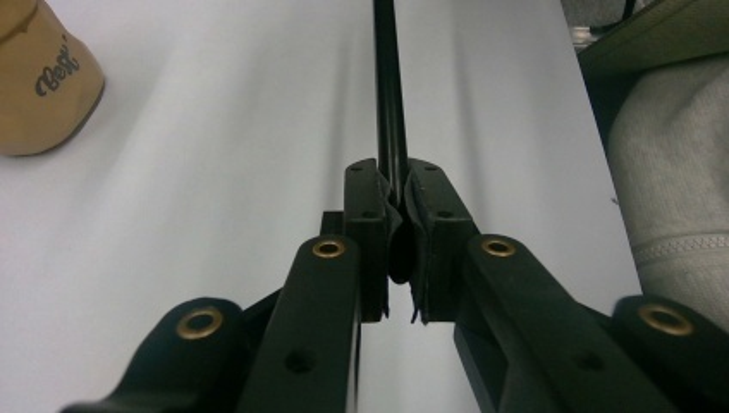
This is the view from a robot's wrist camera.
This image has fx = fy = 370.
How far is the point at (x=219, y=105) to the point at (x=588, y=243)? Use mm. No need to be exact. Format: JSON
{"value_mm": 219}
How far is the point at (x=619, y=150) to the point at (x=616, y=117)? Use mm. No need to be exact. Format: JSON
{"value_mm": 42}
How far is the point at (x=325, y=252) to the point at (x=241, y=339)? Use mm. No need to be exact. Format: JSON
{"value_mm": 25}
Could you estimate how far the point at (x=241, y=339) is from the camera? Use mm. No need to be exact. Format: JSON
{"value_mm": 59}
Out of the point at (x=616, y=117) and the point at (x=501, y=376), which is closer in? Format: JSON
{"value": "point at (x=501, y=376)"}
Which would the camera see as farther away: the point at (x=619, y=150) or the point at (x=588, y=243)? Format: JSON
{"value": "point at (x=619, y=150)"}
